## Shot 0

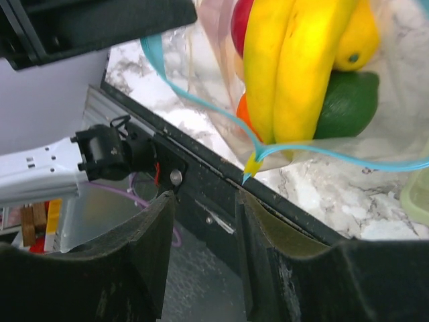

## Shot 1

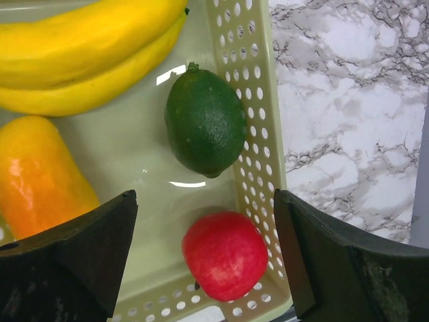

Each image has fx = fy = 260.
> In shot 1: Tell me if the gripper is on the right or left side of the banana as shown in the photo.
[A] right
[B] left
[A]
